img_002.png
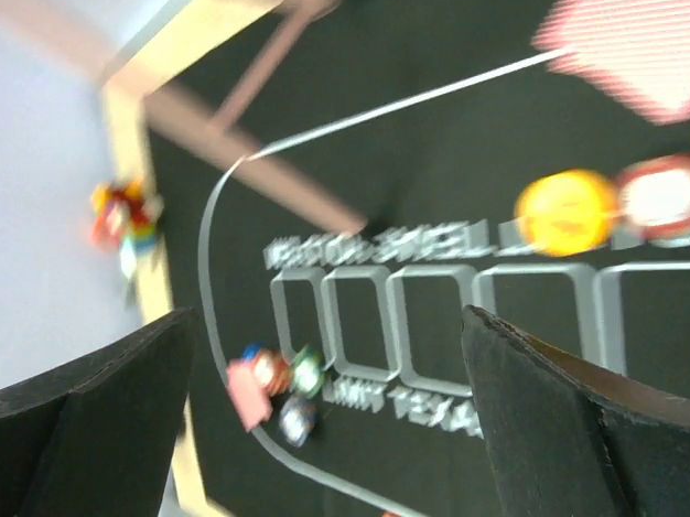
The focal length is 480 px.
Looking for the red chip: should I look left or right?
right
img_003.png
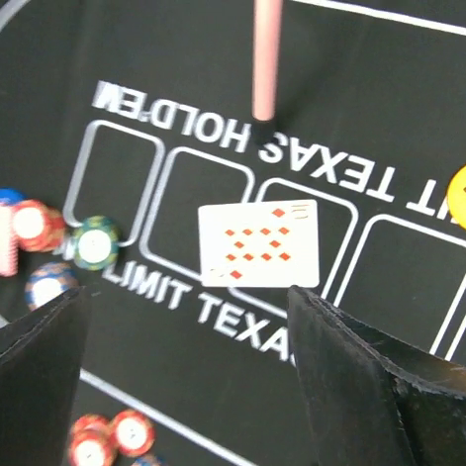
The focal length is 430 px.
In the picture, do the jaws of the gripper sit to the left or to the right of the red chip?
right
